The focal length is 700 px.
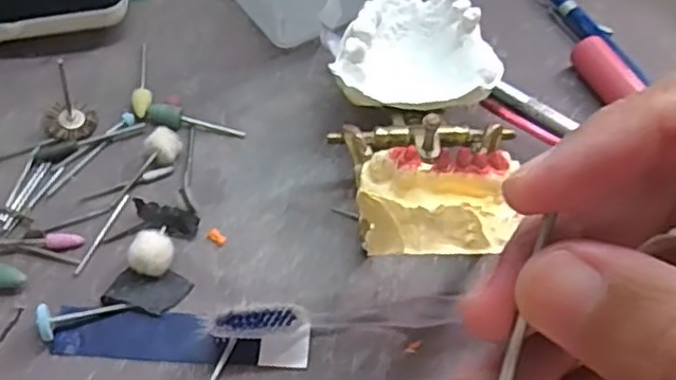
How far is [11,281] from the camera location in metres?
0.28

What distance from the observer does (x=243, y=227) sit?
1.010ft

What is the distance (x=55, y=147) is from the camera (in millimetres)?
329

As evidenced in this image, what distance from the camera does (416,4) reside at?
1.102 feet

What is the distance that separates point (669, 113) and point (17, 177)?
0.29 metres

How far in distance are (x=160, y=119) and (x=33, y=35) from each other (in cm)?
9.4

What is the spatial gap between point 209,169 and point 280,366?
4.09 inches

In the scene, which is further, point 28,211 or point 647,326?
point 28,211

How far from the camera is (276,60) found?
0.37 meters

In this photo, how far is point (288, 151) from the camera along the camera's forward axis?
0.33 metres

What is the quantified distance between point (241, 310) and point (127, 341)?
52mm

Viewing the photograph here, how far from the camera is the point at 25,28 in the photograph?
0.36 metres

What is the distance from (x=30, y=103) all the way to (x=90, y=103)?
3.2cm

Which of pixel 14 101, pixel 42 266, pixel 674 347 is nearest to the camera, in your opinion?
pixel 674 347

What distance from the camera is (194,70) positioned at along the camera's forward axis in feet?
1.19

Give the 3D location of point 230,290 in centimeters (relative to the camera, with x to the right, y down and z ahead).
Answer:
(-4.5, 4.2, 29.0)

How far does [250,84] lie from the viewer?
0.36m

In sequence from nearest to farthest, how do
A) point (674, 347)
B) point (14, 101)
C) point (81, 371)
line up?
point (674, 347)
point (81, 371)
point (14, 101)

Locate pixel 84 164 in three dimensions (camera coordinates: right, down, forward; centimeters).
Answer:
(-12.1, -1.2, 32.7)

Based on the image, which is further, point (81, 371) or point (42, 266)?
point (42, 266)

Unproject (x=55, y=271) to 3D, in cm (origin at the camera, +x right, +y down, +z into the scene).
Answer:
(-12.3, 3.5, 29.4)

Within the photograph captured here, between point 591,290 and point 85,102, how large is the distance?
28.9 cm
